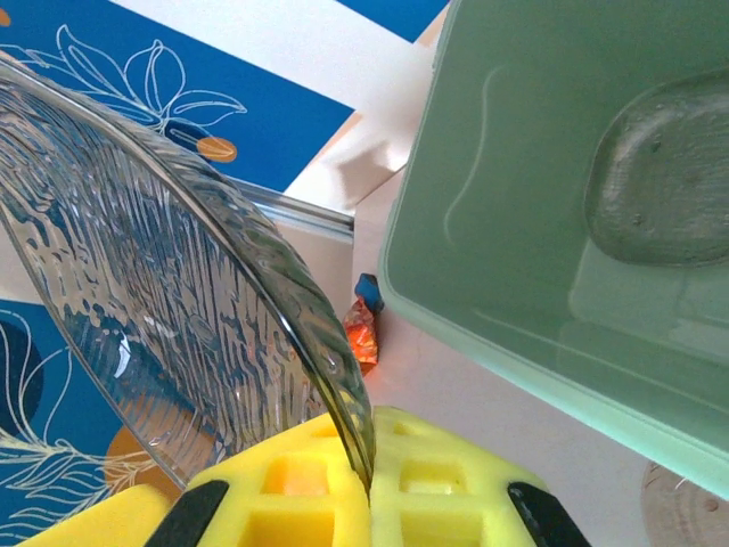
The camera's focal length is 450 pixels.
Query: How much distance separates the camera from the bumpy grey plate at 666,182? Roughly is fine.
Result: 34 cm
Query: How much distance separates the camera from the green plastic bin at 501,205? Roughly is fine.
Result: 35 cm
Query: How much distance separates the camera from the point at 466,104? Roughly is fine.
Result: 33 cm
